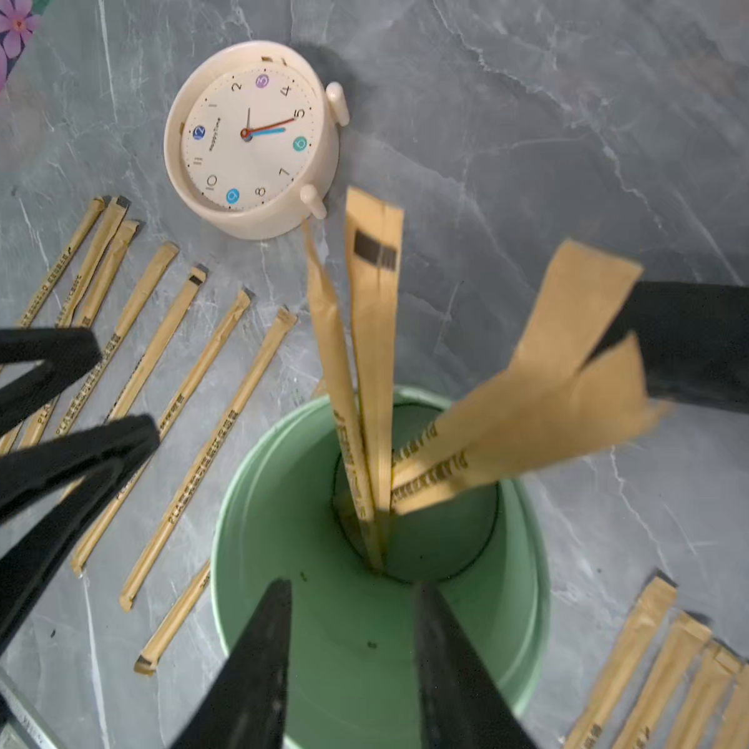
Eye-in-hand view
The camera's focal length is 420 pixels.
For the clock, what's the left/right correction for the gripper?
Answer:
0.063 meters left
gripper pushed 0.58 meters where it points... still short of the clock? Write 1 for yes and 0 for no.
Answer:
0
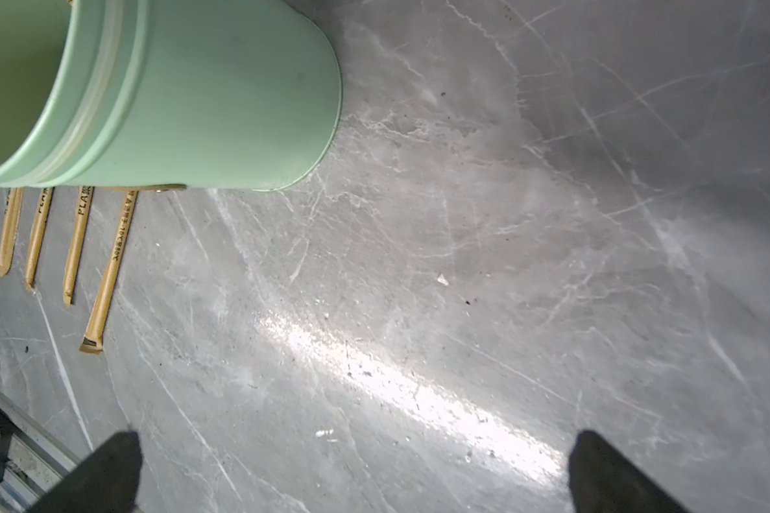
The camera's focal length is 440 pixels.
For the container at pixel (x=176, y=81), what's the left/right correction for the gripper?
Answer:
0.055 meters left
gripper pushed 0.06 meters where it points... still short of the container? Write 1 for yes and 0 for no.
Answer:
1
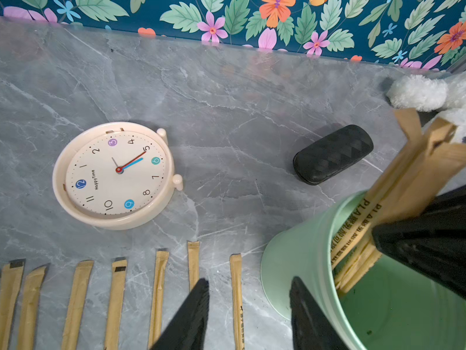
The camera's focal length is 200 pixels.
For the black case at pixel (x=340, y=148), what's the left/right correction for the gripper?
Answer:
0.142 meters right
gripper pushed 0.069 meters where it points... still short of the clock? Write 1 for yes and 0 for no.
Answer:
1
